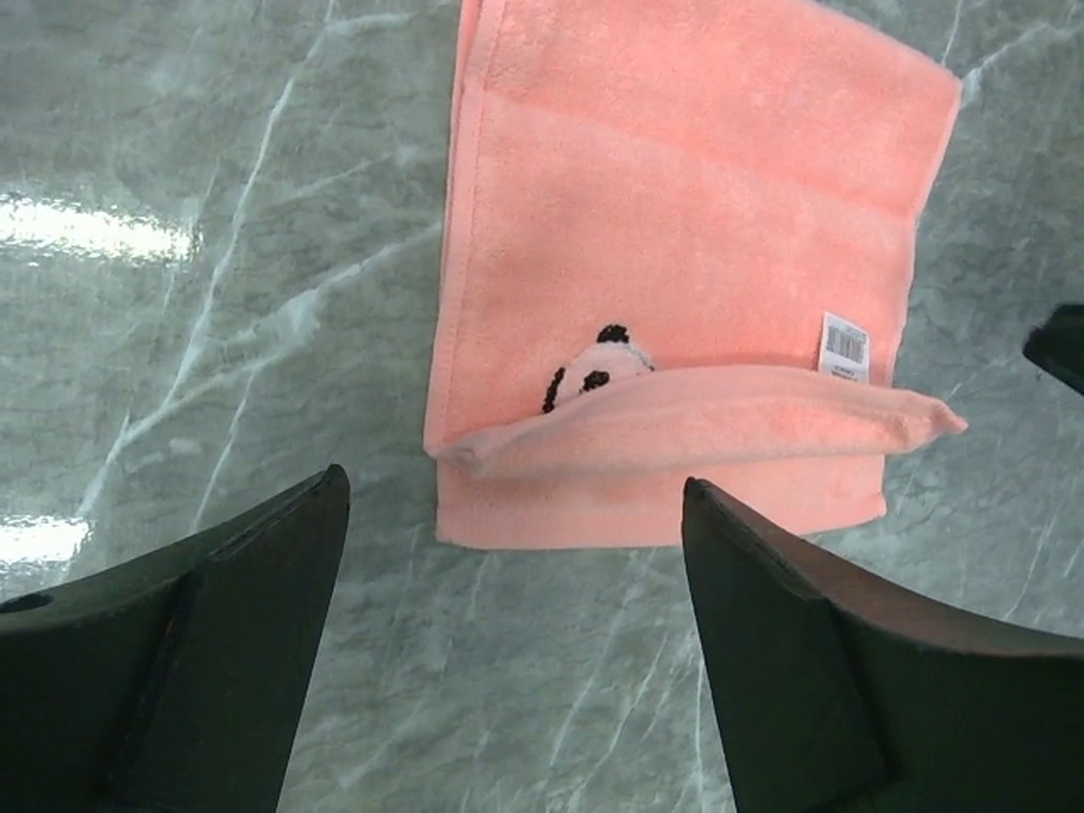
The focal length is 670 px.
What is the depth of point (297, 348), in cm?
22.1
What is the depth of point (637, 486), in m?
0.282
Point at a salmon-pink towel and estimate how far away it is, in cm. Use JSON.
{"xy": [686, 178], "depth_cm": 28.1}
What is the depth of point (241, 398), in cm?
21.5
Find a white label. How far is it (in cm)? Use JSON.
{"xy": [844, 342], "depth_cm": 32.7}
